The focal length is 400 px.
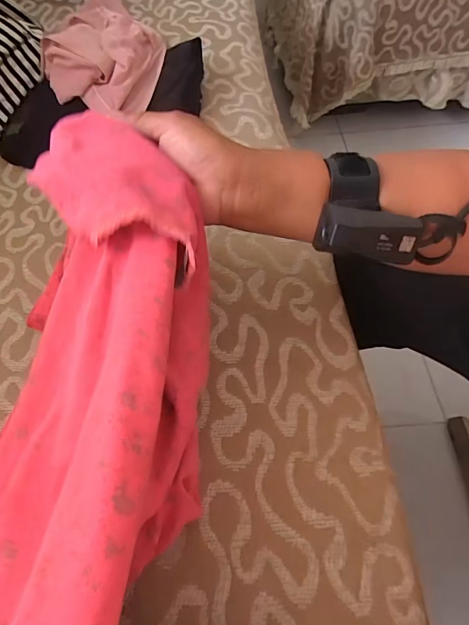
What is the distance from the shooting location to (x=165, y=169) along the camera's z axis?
28.0 cm

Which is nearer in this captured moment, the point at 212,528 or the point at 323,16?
the point at 212,528

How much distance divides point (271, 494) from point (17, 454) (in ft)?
0.616

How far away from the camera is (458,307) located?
16.48 inches

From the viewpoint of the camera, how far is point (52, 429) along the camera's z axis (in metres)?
0.230

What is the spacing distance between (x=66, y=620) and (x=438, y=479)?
2.360ft

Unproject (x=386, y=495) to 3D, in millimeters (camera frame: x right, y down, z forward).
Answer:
(117, 142, 339)

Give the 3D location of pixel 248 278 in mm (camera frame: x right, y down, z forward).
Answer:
(13, -36, 416)

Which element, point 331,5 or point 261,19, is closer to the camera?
point 331,5

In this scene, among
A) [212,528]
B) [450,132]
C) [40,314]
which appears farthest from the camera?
[450,132]

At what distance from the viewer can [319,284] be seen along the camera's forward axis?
42.6 cm

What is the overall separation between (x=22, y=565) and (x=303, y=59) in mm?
1066

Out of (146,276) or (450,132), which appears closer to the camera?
(146,276)

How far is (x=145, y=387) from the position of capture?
0.670 feet

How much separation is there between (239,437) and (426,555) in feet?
1.834

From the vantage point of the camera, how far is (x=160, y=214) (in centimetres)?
26.2

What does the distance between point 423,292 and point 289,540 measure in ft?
0.879

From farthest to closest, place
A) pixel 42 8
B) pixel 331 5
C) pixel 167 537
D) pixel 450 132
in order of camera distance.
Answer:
pixel 450 132, pixel 331 5, pixel 42 8, pixel 167 537

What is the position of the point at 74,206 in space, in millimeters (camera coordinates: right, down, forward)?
(-114, -76, 273)

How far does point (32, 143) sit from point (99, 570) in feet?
1.900

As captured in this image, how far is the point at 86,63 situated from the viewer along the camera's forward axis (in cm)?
50.1

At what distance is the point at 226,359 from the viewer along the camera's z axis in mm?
372

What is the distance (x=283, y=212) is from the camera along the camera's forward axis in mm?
308
